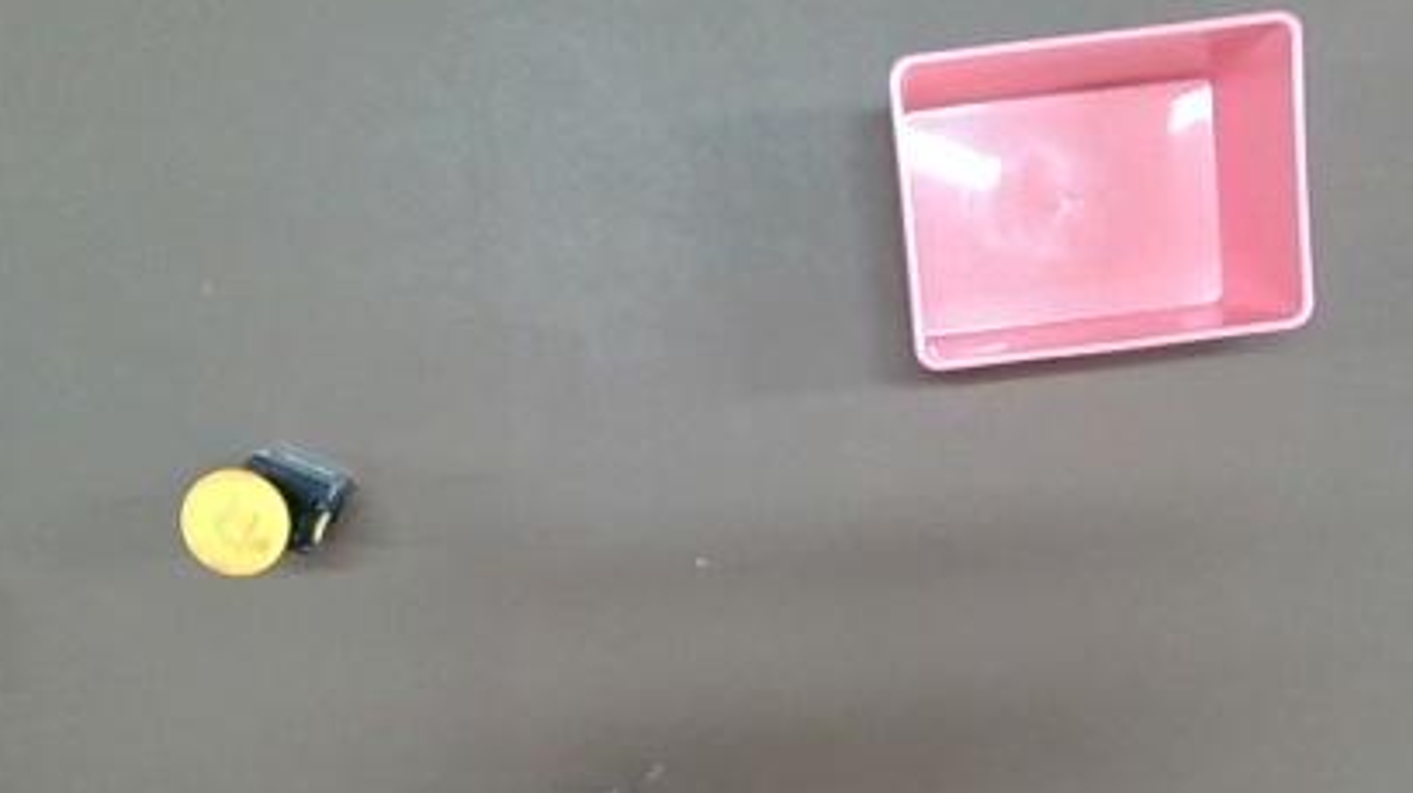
### open gripper how much for the yellow button at (233, 510) in centimetres?
The yellow button at (233, 510): about 4 centimeters.

### Camera-to-yellow button at (233, 510) range in centimetres?
48 centimeters or so.

### Quick one: depth of the pink bin at (1103, 181) in centimetres?
I'd say 54 centimeters.

